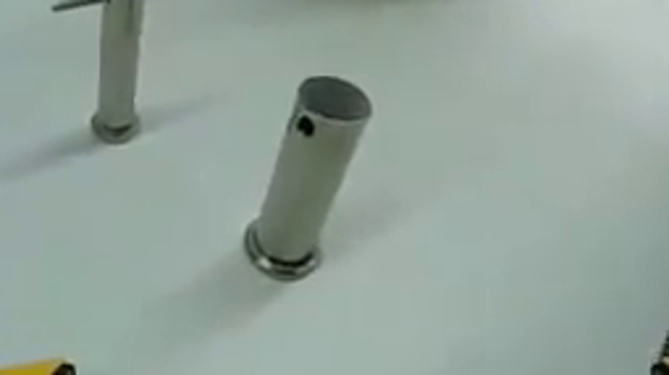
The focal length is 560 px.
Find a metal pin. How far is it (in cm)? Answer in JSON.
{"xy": [331, 111], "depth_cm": 13.9}
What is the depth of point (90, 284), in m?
0.15
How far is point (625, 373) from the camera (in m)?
0.18
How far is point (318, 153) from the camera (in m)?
0.14
